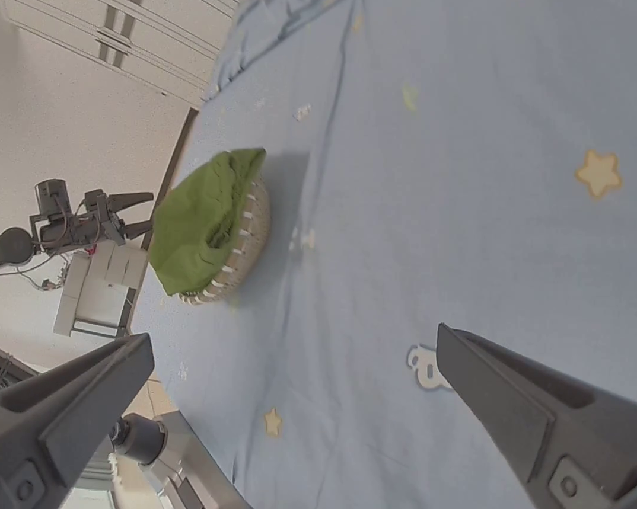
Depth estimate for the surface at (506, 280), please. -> around 8.9 inches
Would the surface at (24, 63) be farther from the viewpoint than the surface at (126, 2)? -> yep
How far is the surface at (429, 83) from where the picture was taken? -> around 12.3 inches
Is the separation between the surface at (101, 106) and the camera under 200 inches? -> yep
